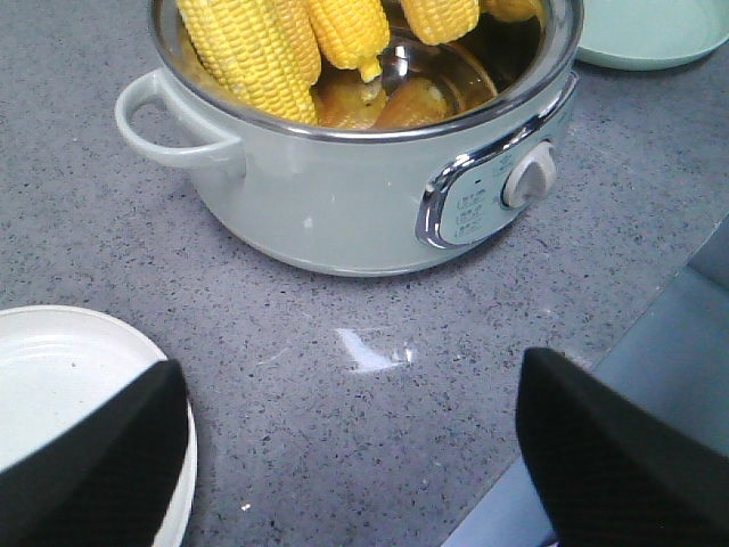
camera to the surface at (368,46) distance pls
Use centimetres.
Close to 36.9 centimetres.
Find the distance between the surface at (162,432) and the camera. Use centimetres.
I'd say 9.4 centimetres.
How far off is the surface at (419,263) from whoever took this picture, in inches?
13.0 inches from the camera.
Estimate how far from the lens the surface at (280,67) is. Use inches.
Estimated at 12.5 inches.
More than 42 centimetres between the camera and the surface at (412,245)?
No
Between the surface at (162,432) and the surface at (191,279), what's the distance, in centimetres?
That's roughly 28.9 centimetres.
